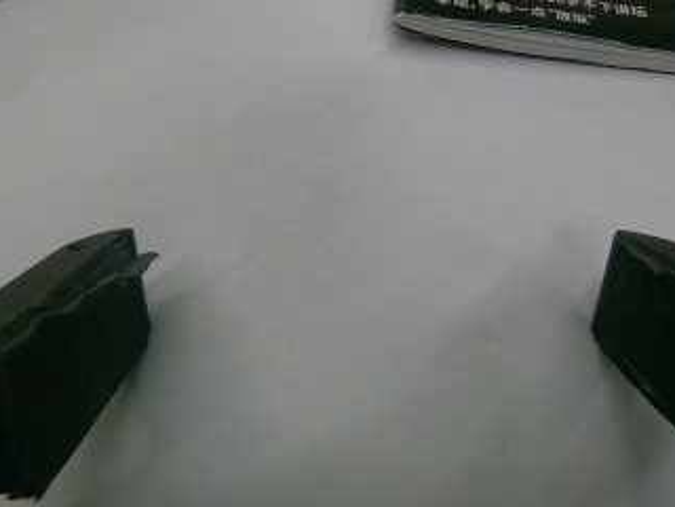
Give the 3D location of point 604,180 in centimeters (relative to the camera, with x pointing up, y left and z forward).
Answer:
(1.8, -6.6, 11.2)

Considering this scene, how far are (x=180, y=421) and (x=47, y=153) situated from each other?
0.246 feet

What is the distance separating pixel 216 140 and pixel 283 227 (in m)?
0.03

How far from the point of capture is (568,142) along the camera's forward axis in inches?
4.57

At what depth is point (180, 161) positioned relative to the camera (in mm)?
113

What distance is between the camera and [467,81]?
0.12 m

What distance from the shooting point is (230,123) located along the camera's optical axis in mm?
118

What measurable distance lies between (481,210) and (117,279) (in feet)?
0.26

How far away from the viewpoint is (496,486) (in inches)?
3.39

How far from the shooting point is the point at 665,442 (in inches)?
3.50

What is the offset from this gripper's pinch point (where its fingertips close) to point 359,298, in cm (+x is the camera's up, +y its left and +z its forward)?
(-0.8, 0.6, -1.1)

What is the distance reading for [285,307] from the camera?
0.325ft

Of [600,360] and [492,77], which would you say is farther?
[492,77]

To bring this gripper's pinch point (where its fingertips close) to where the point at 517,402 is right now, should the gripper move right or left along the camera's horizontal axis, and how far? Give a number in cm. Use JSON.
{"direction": "right", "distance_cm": 2.6}

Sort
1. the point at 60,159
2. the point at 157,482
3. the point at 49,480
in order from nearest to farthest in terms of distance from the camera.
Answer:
1. the point at 49,480
2. the point at 157,482
3. the point at 60,159

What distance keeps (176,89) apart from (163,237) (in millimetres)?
43

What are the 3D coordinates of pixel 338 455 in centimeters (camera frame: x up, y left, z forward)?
(-3.9, 0.0, 8.8)

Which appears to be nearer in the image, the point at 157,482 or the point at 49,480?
the point at 49,480

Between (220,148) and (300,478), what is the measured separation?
0.08 metres

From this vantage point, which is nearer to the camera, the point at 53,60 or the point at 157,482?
the point at 157,482

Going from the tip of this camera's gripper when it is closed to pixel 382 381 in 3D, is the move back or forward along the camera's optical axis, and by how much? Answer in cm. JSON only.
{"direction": "back", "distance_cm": 1.8}

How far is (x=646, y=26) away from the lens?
0.12m

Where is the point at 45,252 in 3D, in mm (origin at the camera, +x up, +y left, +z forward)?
(0, 66, 103)

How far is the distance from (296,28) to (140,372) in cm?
10.0

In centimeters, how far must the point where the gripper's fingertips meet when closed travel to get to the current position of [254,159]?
4.0

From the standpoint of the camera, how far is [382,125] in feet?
0.39

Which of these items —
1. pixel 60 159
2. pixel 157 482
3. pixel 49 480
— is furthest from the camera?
pixel 60 159
